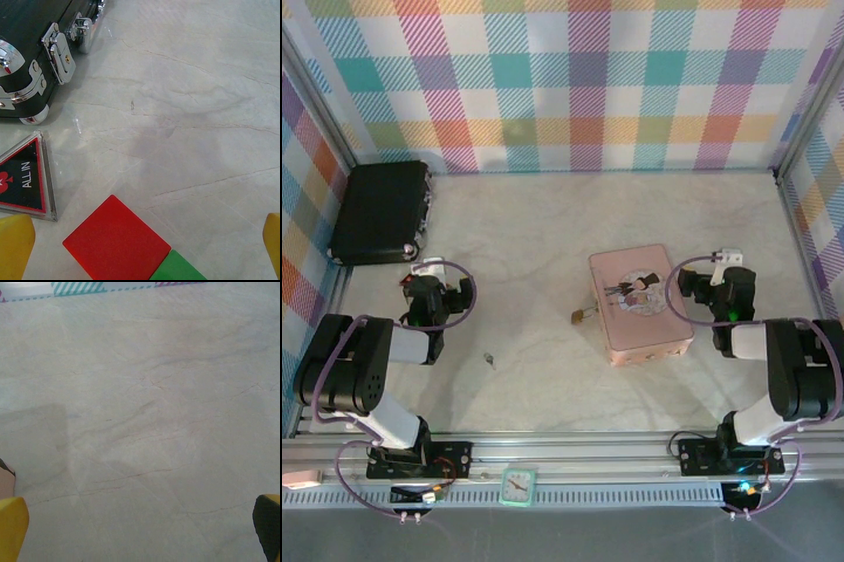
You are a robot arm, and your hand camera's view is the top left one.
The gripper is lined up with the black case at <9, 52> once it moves 78 mm left and 61 mm up.
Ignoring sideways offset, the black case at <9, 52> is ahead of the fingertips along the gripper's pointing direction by 69 mm.
